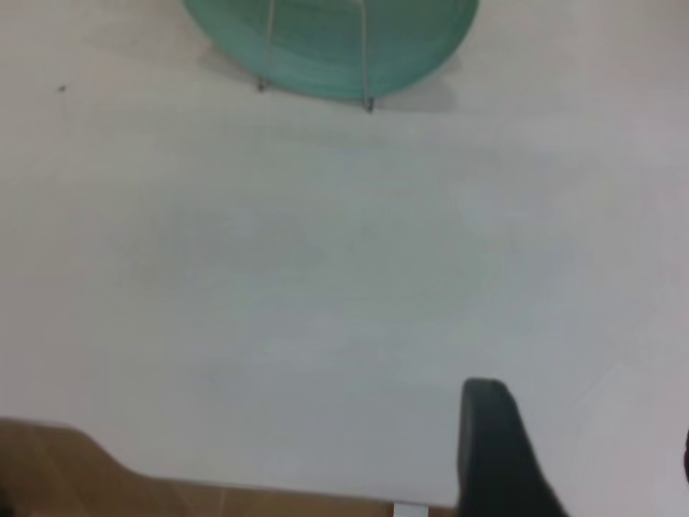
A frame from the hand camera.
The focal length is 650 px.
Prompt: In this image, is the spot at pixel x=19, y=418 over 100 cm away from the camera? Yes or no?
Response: No

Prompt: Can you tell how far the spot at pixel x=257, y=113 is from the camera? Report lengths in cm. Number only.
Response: 49.1

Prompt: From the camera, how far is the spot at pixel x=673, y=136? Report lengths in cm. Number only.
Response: 50.3

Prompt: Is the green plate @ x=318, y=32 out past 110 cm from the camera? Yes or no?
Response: No

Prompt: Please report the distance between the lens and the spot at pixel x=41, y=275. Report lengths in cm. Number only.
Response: 43.3

